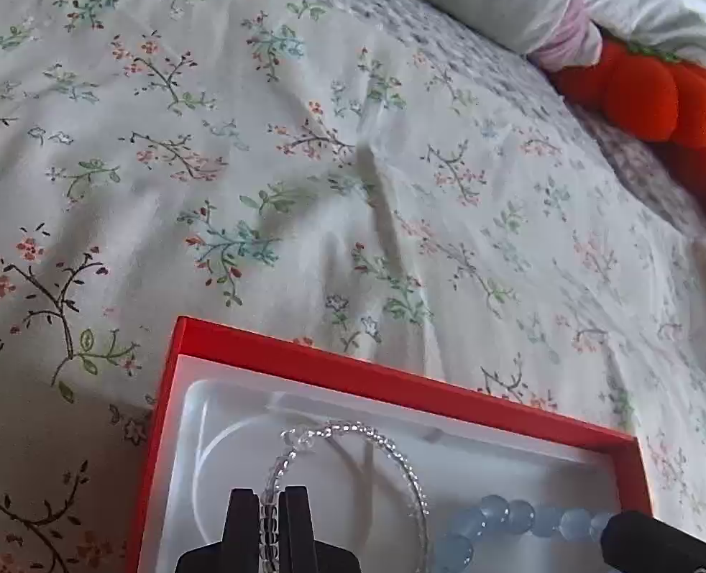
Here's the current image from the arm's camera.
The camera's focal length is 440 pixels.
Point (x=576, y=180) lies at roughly four hundred forty-seven millimetres from the camera.
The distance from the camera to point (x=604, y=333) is three hundred forty-two millimetres.
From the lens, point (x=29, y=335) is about one hundred fifty-four millimetres away.
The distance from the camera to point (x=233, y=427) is one hundred thirty-nine millimetres.
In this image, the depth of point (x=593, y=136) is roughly six hundred eighty millimetres.
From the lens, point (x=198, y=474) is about one hundred twenty-seven millimetres away.
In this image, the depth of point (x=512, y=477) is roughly one hundred sixty-nine millimetres.
